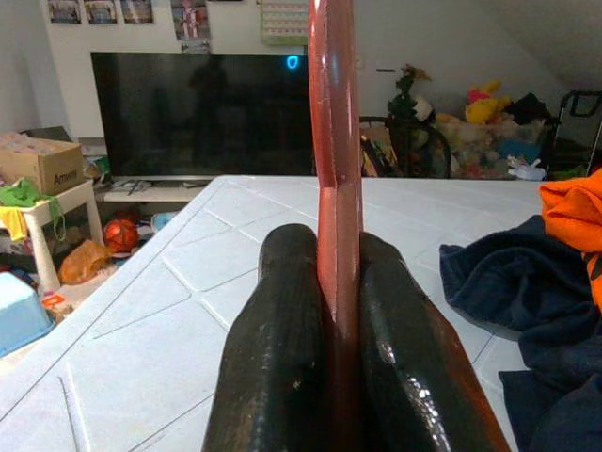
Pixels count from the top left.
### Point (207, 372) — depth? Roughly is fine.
27 cm

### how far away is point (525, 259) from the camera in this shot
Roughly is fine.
29 cm

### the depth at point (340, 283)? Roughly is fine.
7 cm

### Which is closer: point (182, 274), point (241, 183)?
point (182, 274)

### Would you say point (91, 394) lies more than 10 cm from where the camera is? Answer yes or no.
yes

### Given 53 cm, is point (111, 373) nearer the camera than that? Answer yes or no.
yes

